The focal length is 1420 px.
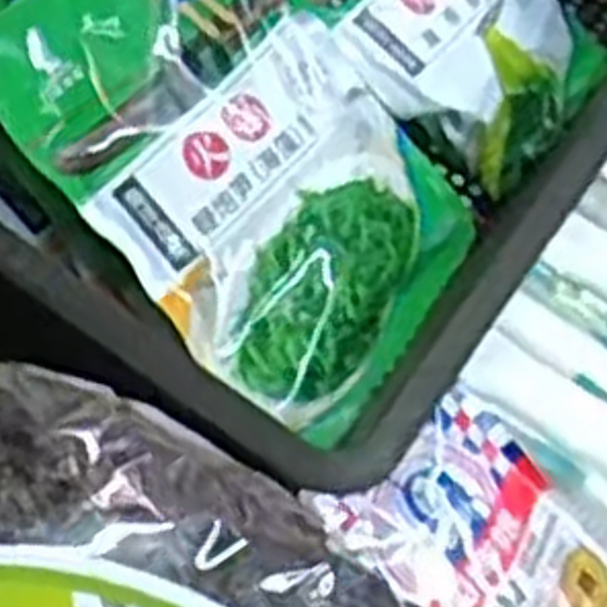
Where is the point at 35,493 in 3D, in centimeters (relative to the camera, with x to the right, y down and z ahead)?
(-3.5, 2.5, 18.7)

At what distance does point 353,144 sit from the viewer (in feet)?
2.21

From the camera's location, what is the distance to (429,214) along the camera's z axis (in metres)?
0.70

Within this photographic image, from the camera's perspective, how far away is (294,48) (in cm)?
66.7

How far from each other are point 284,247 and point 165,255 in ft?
0.20

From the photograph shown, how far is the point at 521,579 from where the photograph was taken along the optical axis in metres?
0.84

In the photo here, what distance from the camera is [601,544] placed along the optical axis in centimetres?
89.3

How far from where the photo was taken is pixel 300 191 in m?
0.64

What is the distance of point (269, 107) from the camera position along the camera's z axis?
0.64m

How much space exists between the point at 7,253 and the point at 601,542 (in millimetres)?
470

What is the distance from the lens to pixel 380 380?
65.7cm

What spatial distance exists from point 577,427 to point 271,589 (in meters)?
0.75

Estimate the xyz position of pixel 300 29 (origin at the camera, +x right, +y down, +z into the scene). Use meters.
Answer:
(-0.002, -0.131, 0.681)

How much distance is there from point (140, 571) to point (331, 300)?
0.46 m

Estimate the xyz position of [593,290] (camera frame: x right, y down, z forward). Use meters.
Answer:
(0.195, -0.009, 0.971)

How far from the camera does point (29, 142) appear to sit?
0.58m

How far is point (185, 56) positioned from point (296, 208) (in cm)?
8.4
